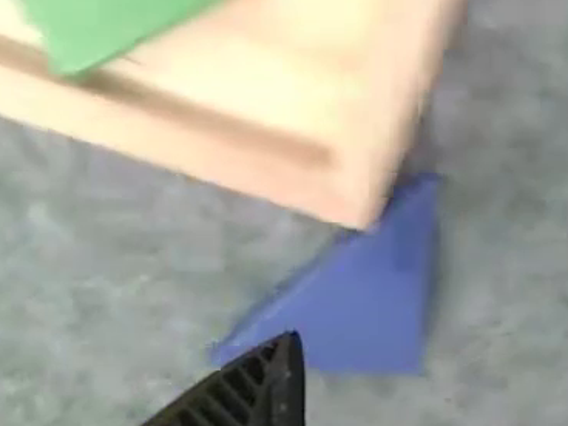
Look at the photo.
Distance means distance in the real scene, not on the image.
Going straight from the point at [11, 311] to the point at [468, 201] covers 10.8 cm.
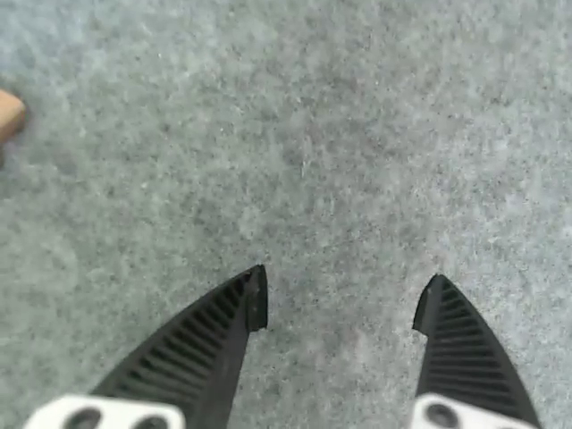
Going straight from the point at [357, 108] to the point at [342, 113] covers 0.6 cm.
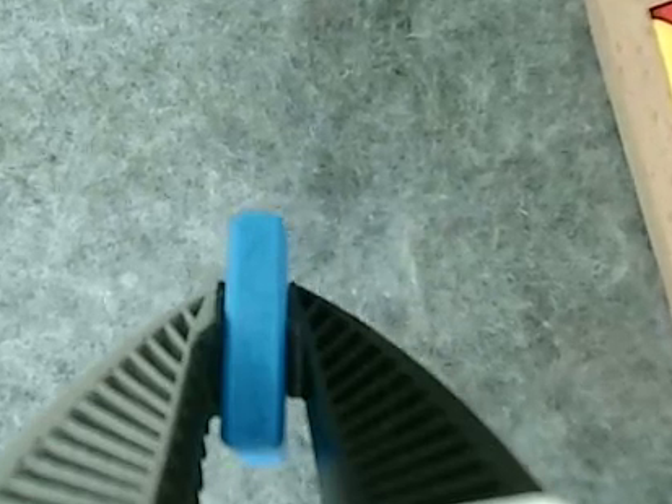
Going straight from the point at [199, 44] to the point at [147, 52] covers 1.1 cm.
